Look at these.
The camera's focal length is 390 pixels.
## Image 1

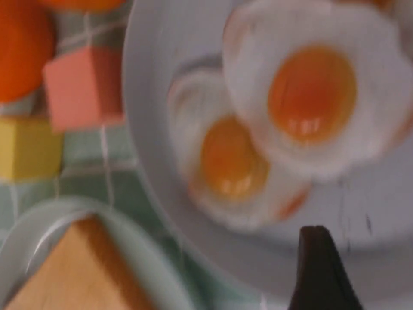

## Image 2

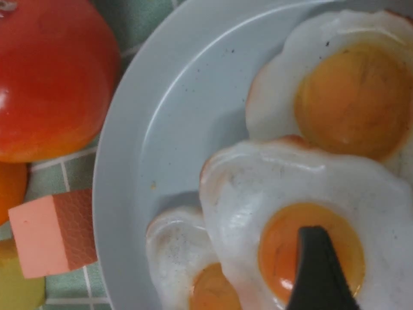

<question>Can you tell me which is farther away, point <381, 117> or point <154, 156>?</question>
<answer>Point <154, 156>.</answer>
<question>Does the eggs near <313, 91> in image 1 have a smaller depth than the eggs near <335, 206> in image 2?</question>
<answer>No.</answer>
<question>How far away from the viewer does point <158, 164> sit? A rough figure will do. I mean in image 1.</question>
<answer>22 cm.</answer>
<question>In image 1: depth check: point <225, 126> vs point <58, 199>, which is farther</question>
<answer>Point <58, 199>.</answer>
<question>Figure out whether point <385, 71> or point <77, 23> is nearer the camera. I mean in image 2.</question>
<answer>Point <385, 71>.</answer>
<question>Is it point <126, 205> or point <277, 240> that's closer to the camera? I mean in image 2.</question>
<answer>Point <277, 240>.</answer>
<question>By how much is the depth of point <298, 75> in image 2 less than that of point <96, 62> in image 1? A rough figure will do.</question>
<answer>7 cm.</answer>
